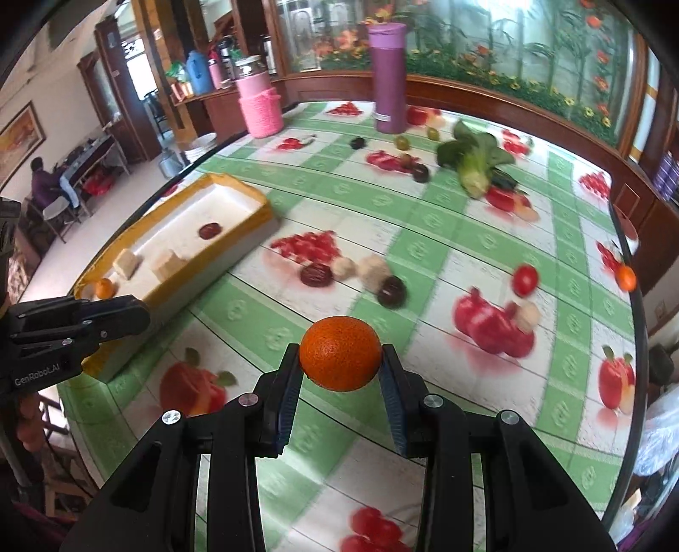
Operator: If the arm swaps the places of the tomato located at x=525, y=279 and the dark plum, which way does the tomato located at x=525, y=279 travel in the image, left or right? Answer in JSON.
Robot: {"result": "left"}
Operator: If we keep only the pixel columns to the left of the tomato located at x=525, y=279's center, is the pink-sleeved jar's center kept? Answer in JSON.
Robot: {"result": "yes"}
Operator: Suppose a coordinate system puts the purple flask at a lower x than the pink-sleeved jar. Toward which image side, right or left, does x increase? Answer in JSON.
Robot: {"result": "left"}
